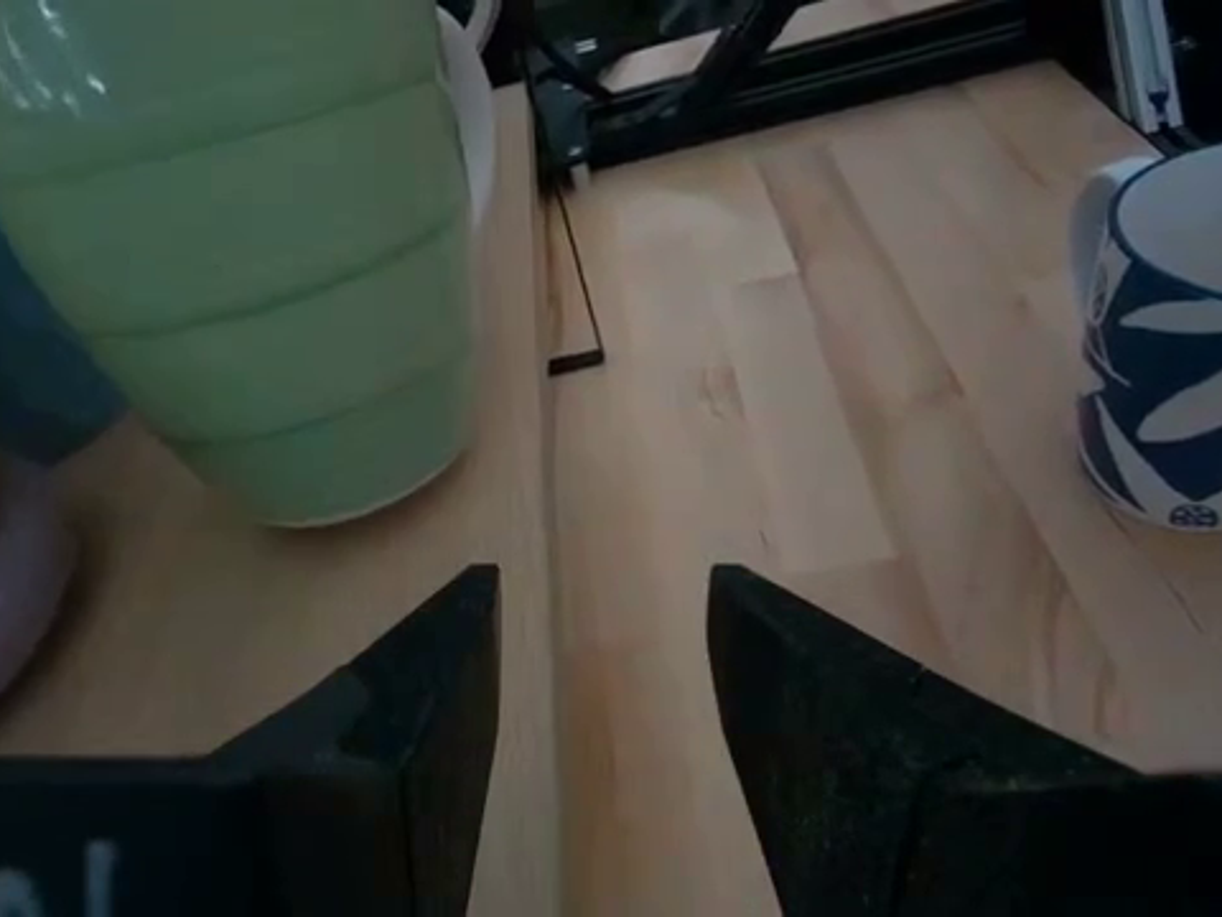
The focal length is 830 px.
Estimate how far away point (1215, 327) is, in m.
0.23
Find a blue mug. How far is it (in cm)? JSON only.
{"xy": [1213, 227], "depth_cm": 23.9}
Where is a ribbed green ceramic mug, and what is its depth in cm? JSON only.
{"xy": [222, 154], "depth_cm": 12.2}
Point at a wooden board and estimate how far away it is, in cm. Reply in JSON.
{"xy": [222, 610], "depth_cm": 17.9}
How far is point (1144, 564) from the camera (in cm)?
28.7
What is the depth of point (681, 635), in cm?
31.4
